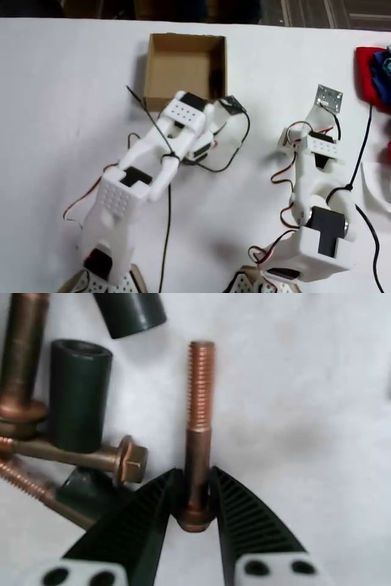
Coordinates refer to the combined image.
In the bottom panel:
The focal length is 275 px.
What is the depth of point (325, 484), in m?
0.132
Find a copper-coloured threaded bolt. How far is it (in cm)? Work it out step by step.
Position in the image: (200, 397)
Edge pixels: (194, 531), (199, 341)
Apparent span = √((199 − 194)² + (531 − 341)²) = 190 px
Physical span ≈ 8.0 cm
Distance from the camera = focal length × physical span ÷ apparent span = 275 × 8.0 ÷ 190 = 11.6 cm
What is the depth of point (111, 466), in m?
0.112
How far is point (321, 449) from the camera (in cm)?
12.3
